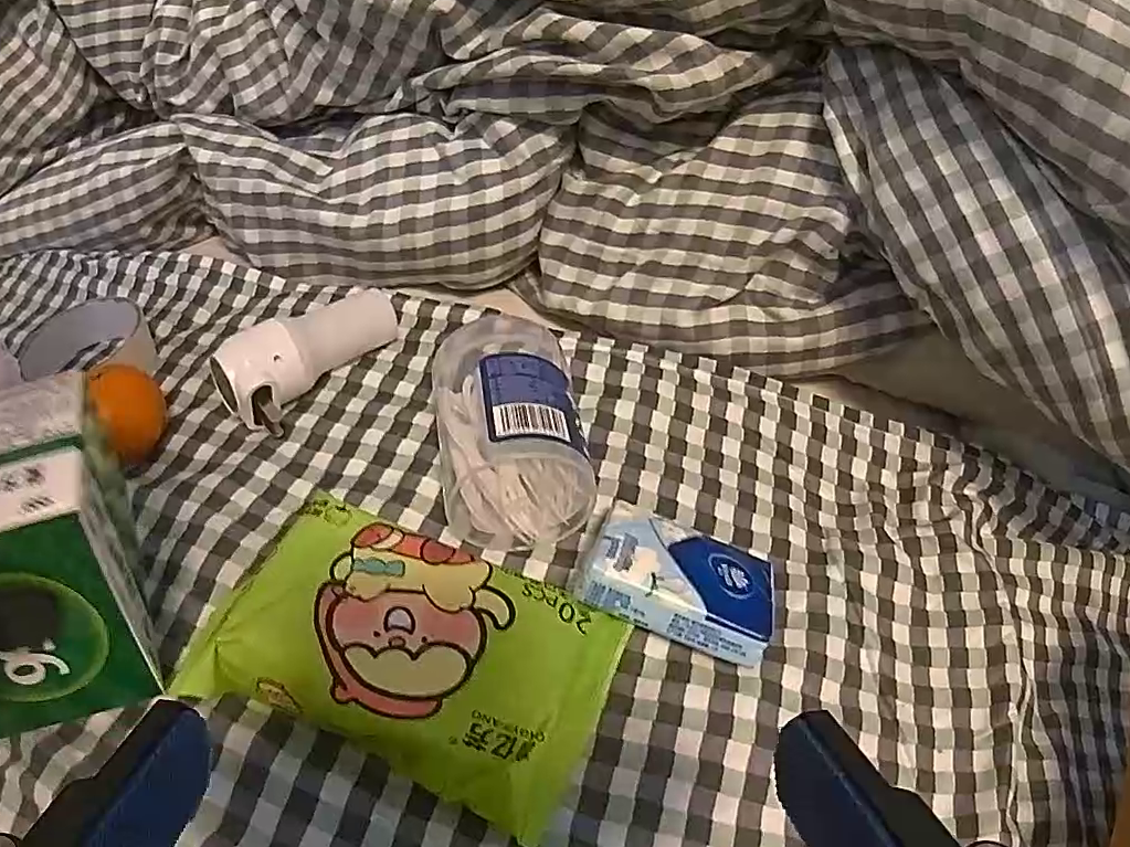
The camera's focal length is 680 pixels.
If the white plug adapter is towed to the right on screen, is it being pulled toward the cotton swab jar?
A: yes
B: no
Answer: A
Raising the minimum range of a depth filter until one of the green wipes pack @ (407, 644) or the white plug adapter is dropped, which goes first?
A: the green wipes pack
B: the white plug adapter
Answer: A
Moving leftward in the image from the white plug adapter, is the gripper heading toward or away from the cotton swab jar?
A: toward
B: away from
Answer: B
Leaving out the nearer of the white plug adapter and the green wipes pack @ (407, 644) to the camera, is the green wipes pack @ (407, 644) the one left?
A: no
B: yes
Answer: A
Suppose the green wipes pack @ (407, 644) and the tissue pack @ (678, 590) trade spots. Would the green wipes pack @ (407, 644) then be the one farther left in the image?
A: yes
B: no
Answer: B
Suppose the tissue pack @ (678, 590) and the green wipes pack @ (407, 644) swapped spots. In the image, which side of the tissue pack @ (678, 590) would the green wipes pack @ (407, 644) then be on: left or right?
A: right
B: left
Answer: A
